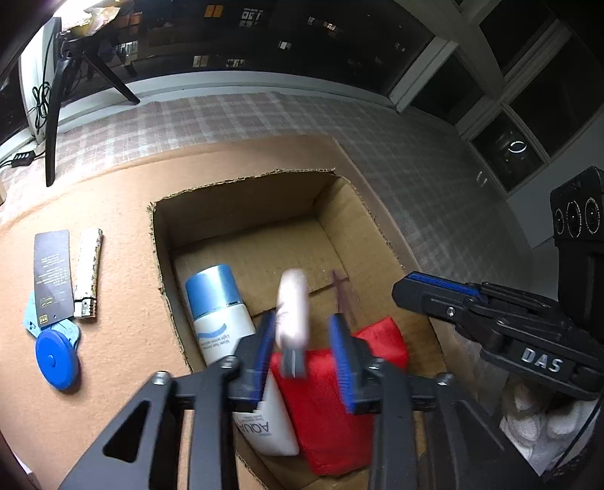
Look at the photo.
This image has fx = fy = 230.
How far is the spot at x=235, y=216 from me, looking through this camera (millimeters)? Around 190 millimeters.
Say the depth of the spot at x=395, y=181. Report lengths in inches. Estimated at 15 inches.
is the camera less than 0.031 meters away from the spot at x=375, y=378 No.
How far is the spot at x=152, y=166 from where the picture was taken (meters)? About 0.21 meters from the camera.
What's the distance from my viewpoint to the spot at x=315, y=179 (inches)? Close to 8 inches.
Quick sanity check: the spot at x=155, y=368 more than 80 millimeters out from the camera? Yes.
